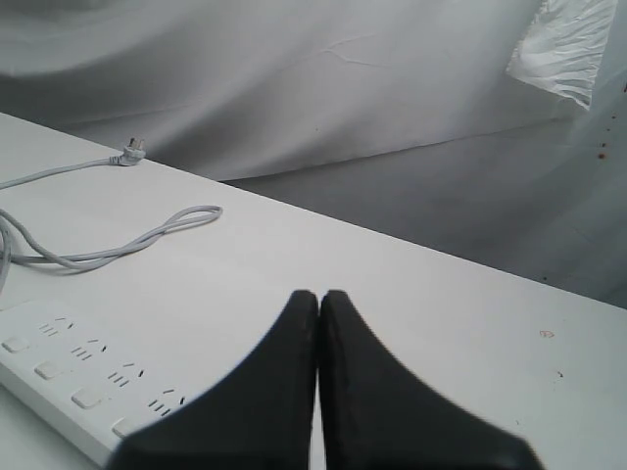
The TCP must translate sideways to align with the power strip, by 155 mm left.
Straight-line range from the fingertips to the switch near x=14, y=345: 338 mm.
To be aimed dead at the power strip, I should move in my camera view down.
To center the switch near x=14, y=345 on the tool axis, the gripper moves 223 mm left and 145 mm down.
